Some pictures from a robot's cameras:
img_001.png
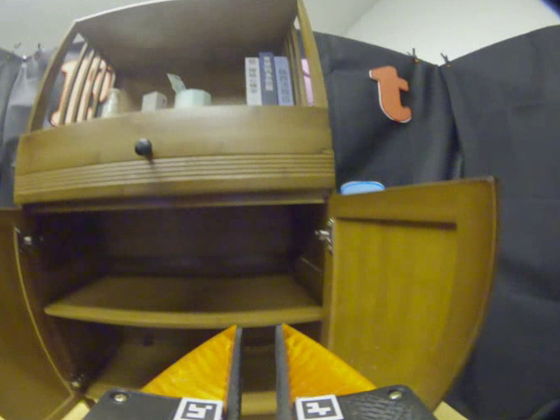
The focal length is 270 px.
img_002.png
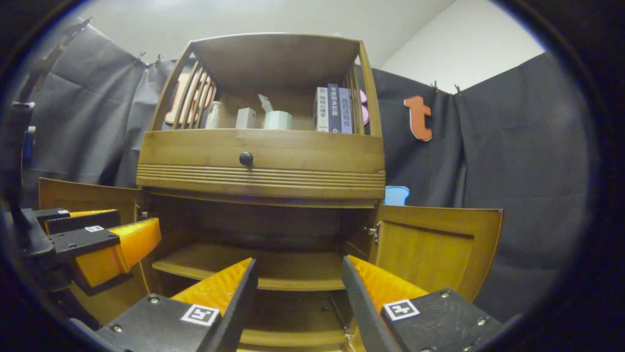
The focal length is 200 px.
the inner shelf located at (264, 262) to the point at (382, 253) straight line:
35.1 centimetres
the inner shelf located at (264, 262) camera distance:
53.0 centimetres
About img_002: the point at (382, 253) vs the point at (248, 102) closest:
the point at (382, 253)
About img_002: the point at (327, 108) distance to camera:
69.2 centimetres
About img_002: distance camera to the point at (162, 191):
31.0 centimetres
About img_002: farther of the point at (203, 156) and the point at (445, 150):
the point at (445, 150)
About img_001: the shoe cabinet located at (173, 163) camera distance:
32.8 centimetres
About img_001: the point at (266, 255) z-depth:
76.4 centimetres
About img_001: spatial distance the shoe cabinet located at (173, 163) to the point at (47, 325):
41.2 centimetres
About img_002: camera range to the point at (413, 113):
107.0 centimetres
